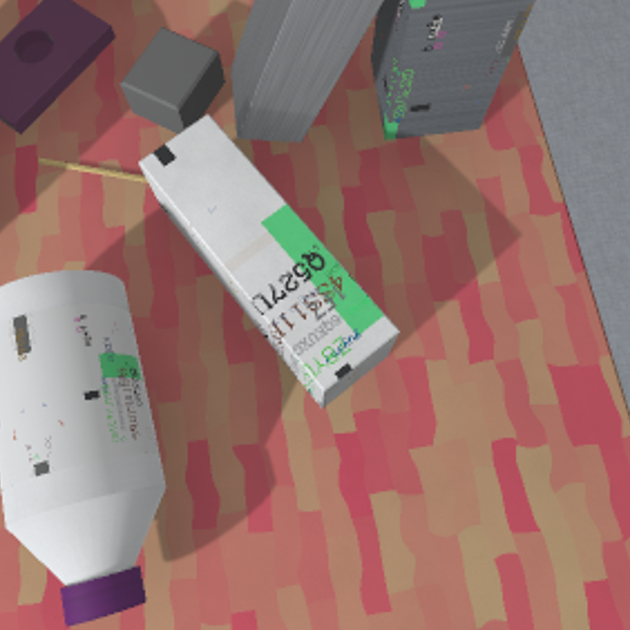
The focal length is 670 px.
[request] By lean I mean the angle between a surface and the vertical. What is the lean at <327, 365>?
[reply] 90 degrees
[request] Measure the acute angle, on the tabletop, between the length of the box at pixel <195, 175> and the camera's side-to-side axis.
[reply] 51 degrees
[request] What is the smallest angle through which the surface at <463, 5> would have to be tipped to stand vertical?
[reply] 0 degrees
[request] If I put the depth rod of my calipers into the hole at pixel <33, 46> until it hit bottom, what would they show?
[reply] 9 mm
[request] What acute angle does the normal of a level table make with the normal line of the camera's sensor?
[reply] 16 degrees
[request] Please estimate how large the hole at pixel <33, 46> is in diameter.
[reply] 22 mm
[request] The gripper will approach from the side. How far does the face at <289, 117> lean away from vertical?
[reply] 0 degrees
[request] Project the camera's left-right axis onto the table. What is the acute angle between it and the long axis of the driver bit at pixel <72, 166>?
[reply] 11 degrees
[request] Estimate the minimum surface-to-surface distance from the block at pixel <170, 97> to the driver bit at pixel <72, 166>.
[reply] 27 mm
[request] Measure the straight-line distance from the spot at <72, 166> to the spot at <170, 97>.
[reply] 65 mm
